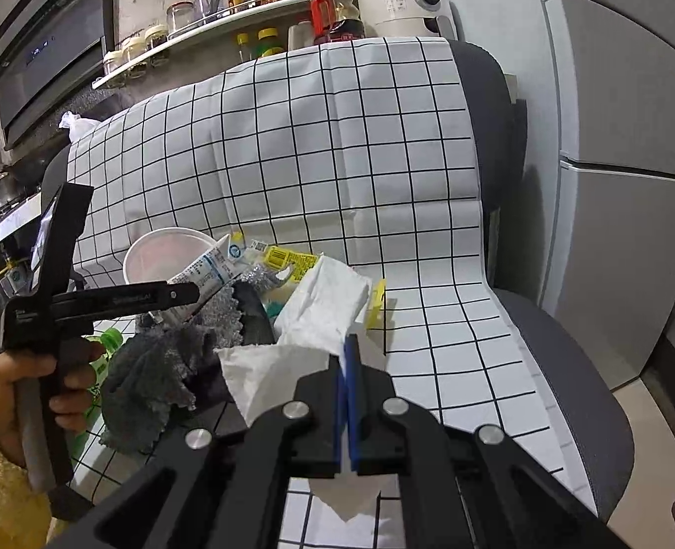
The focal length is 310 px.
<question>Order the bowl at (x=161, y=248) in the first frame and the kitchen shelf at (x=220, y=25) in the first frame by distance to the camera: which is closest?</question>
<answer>the bowl</answer>
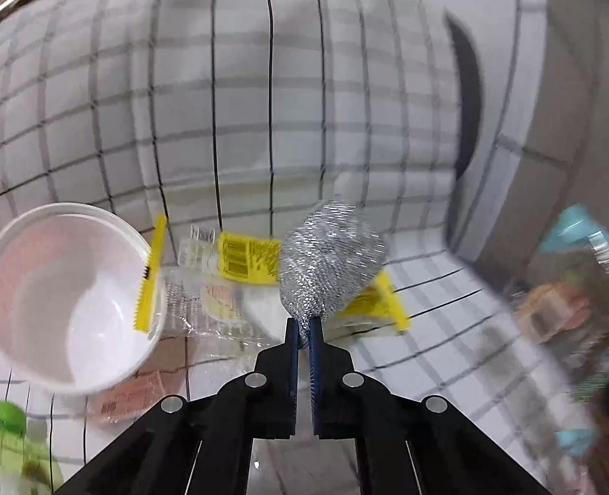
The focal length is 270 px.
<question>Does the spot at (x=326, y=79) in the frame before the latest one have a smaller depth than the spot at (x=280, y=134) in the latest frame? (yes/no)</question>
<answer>no</answer>
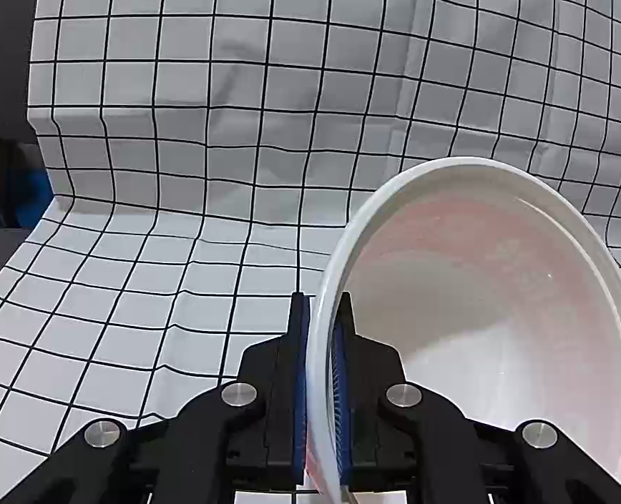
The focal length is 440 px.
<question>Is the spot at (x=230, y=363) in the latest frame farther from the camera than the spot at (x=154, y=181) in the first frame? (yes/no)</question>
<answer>no</answer>
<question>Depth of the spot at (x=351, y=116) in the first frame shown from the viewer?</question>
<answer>346 mm</answer>
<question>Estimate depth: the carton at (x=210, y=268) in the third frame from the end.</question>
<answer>269 mm</answer>
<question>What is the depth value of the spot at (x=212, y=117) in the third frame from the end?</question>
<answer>347 mm</answer>
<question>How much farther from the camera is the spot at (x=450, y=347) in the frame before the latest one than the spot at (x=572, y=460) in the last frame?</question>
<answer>151 mm</answer>
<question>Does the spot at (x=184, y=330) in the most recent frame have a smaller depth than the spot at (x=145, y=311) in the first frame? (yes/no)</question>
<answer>no</answer>
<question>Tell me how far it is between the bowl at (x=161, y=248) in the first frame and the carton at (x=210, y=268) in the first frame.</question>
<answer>172 mm</answer>
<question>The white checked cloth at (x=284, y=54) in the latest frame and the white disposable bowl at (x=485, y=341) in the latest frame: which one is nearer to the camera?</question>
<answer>the white disposable bowl</answer>
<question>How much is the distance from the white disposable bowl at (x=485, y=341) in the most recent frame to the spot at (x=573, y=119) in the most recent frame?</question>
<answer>346 mm</answer>
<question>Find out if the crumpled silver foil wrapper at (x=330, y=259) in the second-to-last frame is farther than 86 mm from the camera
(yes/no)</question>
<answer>yes</answer>
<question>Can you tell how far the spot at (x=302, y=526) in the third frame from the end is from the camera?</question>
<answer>147 mm</answer>
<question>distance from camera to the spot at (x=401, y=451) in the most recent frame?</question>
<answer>69 mm</answer>
